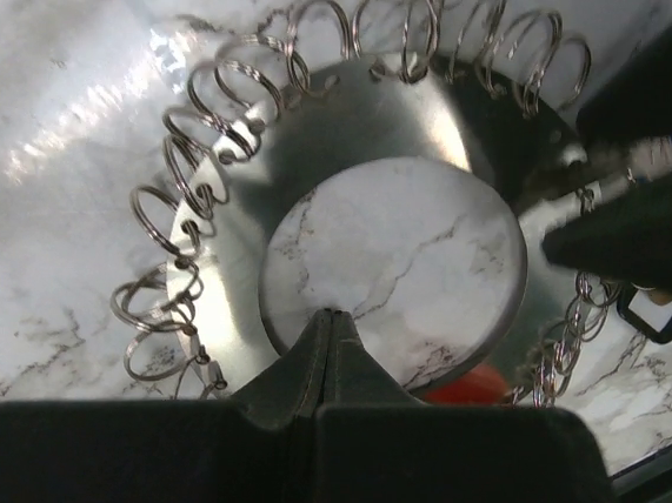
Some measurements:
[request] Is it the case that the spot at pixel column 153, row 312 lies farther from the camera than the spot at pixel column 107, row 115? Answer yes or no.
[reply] yes
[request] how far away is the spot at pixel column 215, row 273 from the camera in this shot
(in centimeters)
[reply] 13.9 cm
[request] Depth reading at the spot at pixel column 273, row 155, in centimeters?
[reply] 12.9 cm
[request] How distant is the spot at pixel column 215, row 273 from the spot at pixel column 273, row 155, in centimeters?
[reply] 3.9 cm
